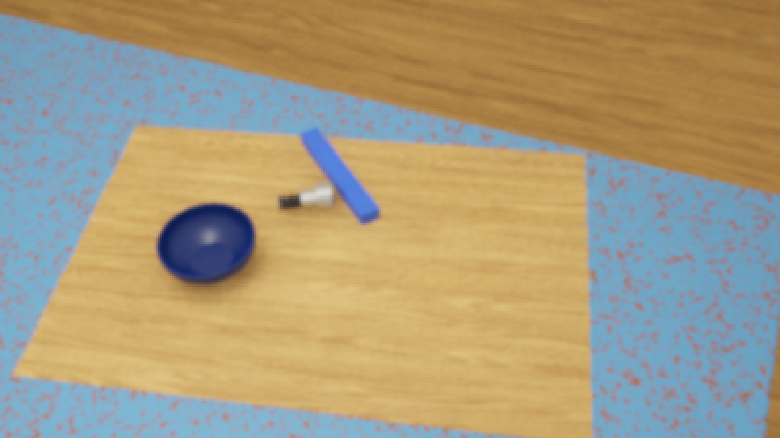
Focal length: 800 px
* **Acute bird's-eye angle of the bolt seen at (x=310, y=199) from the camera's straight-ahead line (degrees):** 83
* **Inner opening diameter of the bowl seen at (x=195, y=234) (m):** 0.082
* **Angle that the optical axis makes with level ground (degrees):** 48
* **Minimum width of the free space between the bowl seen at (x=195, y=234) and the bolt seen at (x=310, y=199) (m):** 0.034
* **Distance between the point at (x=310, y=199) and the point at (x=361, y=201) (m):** 0.047
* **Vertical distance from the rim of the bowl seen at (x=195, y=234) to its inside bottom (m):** 0.027
